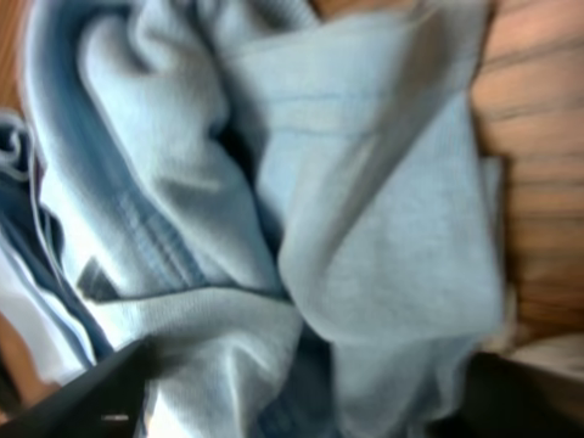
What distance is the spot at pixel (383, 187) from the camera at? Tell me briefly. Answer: Seen from the camera, the spot at pixel (383, 187) lies at a depth of 78 millimeters.
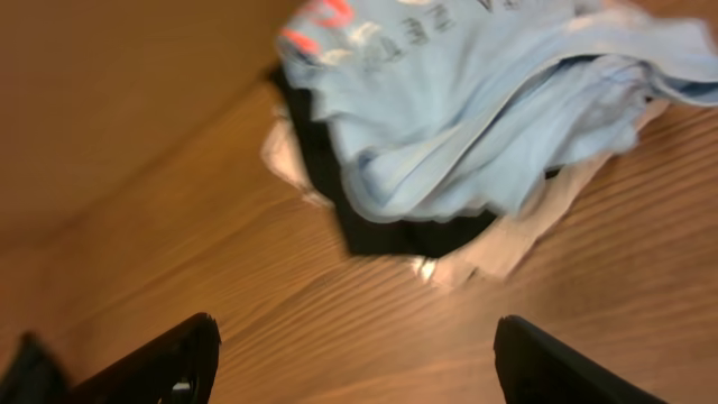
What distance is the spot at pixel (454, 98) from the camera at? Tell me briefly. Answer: Seen from the camera, the spot at pixel (454, 98) lies at a depth of 184 millimeters.
